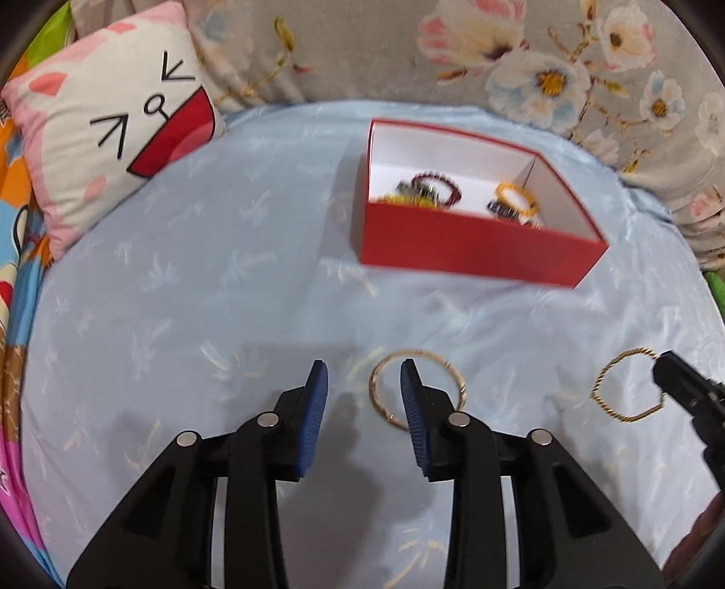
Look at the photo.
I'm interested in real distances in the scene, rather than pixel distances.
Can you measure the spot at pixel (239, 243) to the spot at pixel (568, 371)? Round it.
31 centimeters
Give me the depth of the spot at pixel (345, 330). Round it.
19 centimeters
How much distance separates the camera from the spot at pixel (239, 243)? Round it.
23 centimeters
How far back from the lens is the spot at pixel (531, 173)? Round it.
31 centimeters
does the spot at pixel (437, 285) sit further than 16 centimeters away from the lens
yes
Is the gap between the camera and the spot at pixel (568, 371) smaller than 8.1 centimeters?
no
